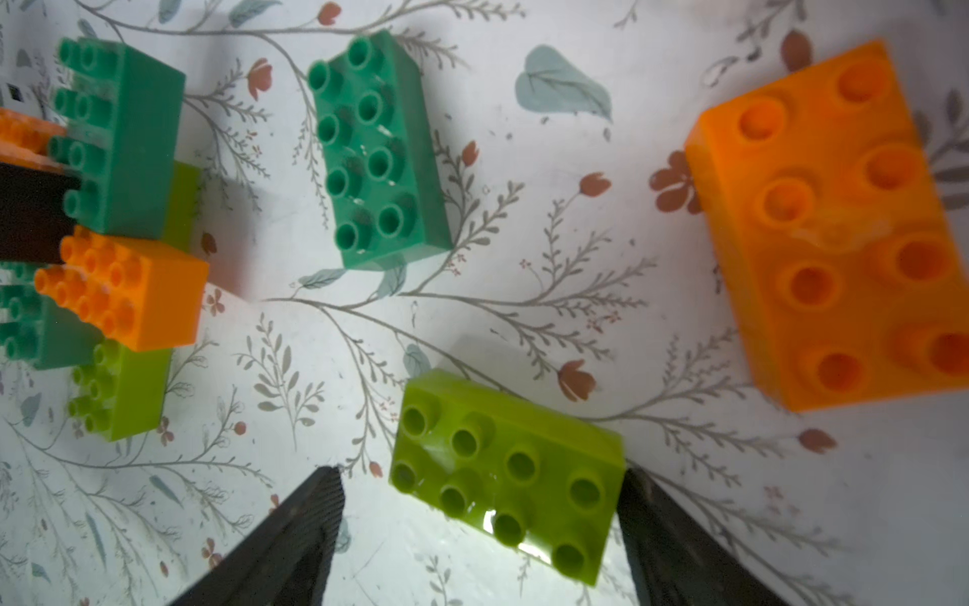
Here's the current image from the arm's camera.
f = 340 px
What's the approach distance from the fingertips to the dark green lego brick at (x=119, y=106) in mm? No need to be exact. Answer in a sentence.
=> The forward distance from the fingertips along the gripper's axis to the dark green lego brick at (x=119, y=106) is 73 millimeters.
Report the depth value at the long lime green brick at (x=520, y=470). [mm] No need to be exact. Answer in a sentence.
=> The depth of the long lime green brick at (x=520, y=470) is 89 millimeters.
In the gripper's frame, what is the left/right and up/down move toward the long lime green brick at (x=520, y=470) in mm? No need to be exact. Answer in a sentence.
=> To center the long lime green brick at (x=520, y=470) on the tool axis, the gripper moves 10 millimeters to the right and 10 millimeters up.
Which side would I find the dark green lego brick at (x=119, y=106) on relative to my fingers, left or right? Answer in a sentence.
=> Relative to my fingers, the dark green lego brick at (x=119, y=106) is on my left.
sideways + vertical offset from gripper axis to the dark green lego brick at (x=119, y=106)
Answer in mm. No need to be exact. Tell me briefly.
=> Shift 131 millimeters to the left and 91 millimeters up.
